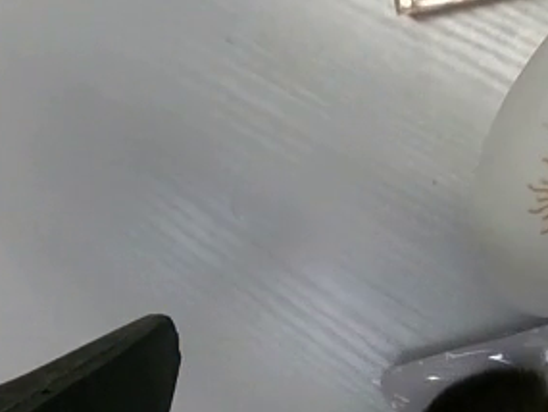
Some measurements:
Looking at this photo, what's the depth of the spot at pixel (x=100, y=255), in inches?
Roughly 11.0 in from the viewpoint.
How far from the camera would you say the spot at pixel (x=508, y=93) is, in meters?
Looks like 0.202 m.
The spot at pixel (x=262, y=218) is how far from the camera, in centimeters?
Estimated at 24.9 cm.
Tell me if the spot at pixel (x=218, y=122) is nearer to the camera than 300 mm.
Yep.
